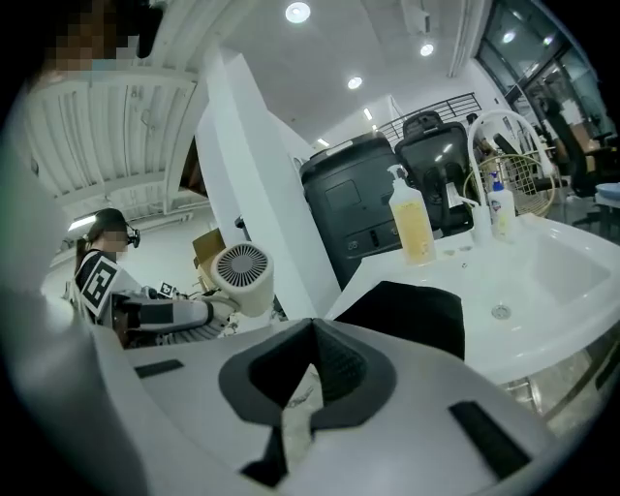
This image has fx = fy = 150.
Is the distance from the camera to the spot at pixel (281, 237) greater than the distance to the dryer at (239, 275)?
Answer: Yes.
